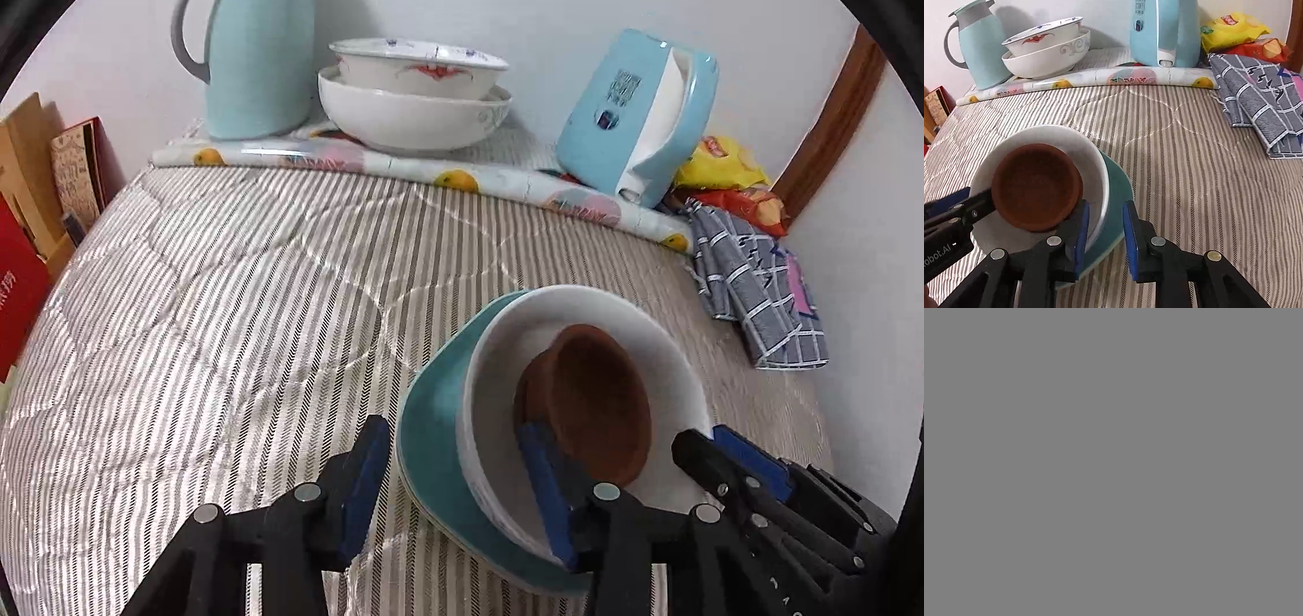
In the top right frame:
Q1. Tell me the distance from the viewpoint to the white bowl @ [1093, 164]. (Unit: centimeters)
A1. I'd estimate 14.3 cm.

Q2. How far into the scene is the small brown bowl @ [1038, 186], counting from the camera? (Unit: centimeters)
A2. 14.1 cm from the camera.

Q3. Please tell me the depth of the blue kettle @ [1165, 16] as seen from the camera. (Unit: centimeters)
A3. Looks like 19.5 cm.

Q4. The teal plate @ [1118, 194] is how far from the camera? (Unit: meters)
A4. The teal plate @ [1118, 194] sits about 0.151 m away.

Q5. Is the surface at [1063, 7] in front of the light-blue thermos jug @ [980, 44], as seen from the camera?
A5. no

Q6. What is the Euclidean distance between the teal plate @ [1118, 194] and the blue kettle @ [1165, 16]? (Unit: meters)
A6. Looks like 0.235 m.

